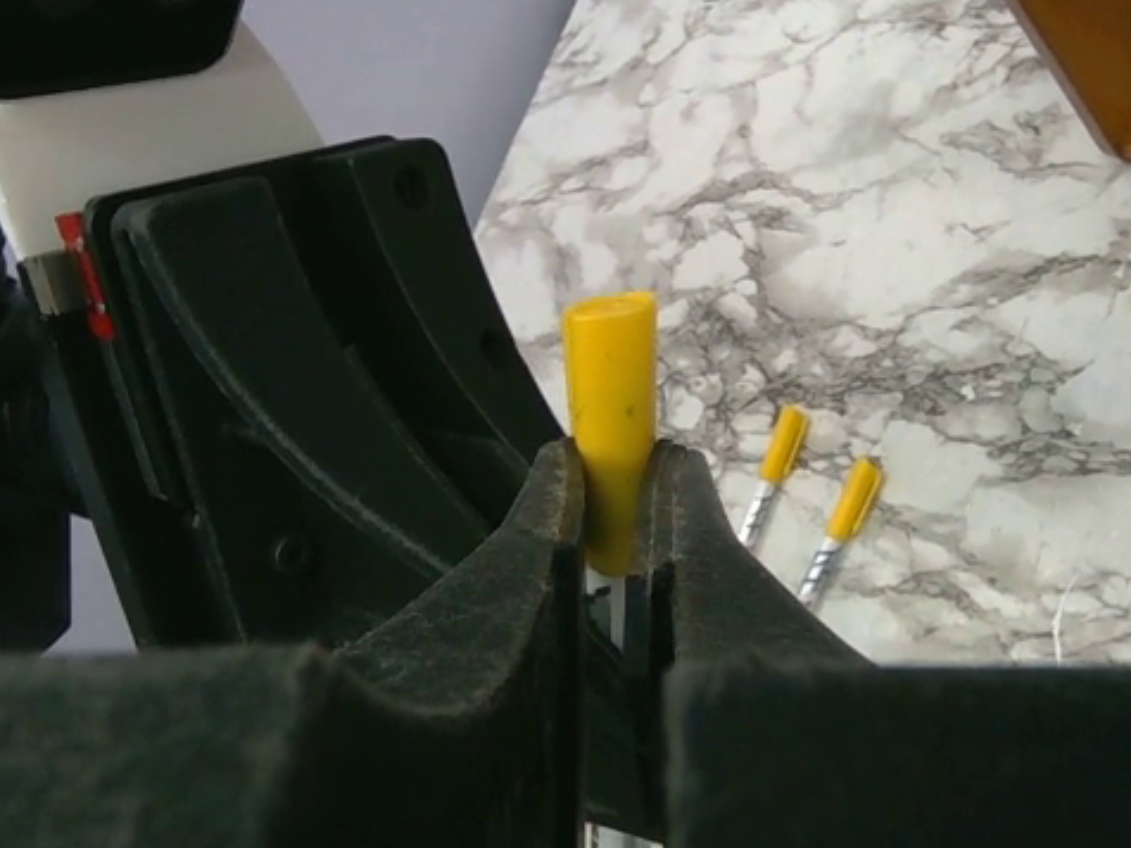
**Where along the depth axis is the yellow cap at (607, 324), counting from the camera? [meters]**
Around 0.129 meters

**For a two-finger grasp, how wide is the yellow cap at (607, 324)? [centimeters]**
Around 1.1 centimeters

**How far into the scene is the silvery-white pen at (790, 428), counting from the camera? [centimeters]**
Around 53.4 centimeters

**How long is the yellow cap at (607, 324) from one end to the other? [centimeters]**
Around 3.5 centimeters

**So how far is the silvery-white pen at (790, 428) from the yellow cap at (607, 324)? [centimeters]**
Around 41.3 centimeters

